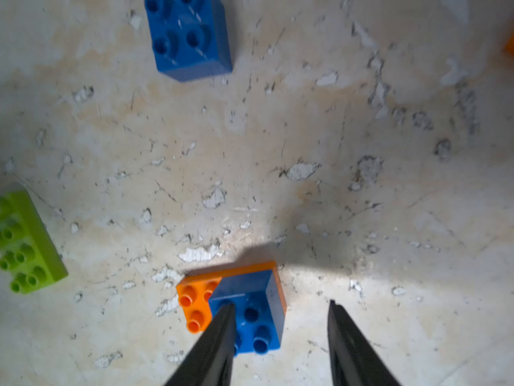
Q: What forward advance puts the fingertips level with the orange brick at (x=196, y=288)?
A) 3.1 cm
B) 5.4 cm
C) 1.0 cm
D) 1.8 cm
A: A) 3.1 cm
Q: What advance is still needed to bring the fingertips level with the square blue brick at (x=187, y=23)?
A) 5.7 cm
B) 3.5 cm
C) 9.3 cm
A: A) 5.7 cm
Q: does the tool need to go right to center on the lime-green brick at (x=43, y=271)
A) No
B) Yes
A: A) No
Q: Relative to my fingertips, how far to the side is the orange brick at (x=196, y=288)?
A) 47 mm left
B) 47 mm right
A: A) 47 mm left
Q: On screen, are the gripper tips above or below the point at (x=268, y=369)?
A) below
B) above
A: B) above
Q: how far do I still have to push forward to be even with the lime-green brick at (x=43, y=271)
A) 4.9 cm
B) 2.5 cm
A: A) 4.9 cm
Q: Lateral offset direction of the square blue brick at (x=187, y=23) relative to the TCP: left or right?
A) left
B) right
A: A) left
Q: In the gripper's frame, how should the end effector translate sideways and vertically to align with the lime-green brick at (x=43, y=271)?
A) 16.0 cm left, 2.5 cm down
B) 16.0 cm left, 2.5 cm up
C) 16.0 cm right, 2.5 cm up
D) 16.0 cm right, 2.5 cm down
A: A) 16.0 cm left, 2.5 cm down
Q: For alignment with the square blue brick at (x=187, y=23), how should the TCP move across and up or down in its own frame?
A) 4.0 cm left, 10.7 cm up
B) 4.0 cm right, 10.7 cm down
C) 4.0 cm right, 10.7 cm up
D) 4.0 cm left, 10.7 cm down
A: A) 4.0 cm left, 10.7 cm up
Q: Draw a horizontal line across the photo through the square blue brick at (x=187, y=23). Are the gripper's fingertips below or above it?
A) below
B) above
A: A) below
